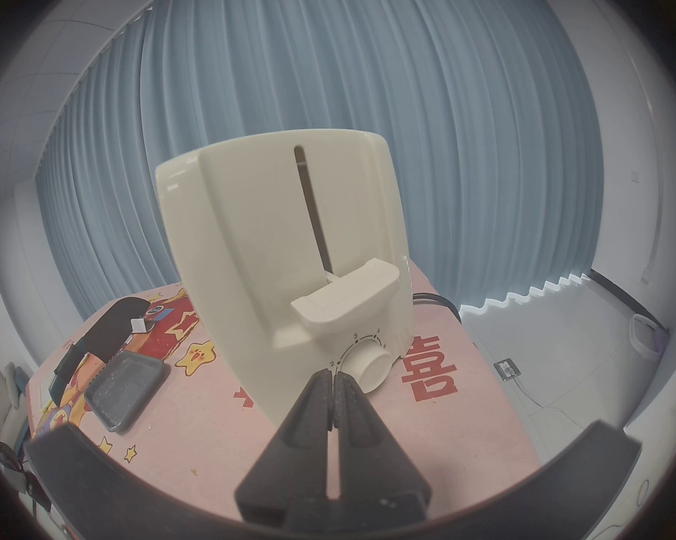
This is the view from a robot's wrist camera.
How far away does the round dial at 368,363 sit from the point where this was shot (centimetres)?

Around 9.1 centimetres.

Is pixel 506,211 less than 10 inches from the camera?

No

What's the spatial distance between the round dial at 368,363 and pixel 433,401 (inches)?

About 2.5 inches apart.

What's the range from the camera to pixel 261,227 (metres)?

The depth is 0.064 metres.

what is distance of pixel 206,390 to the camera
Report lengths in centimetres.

Around 13.7 centimetres.

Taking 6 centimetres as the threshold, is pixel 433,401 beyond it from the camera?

Yes

